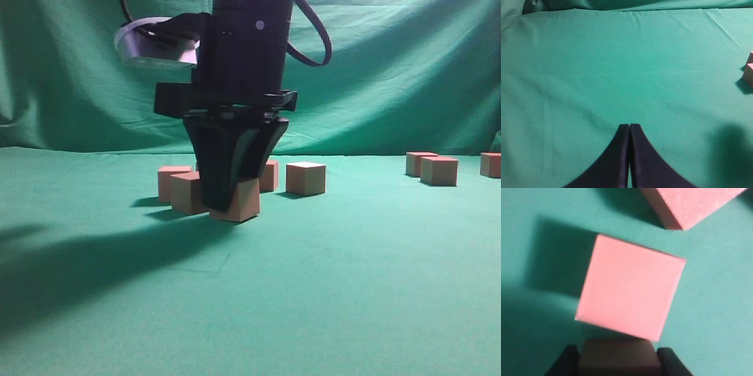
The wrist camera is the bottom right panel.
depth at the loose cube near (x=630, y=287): 97 millimetres
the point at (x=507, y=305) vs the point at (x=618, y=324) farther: the point at (x=507, y=305)
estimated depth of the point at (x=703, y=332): 134 millimetres
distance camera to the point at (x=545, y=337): 130 millimetres
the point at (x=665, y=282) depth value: 98 millimetres
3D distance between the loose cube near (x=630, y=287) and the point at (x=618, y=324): 13 millimetres
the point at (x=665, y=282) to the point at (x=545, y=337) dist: 64 millimetres
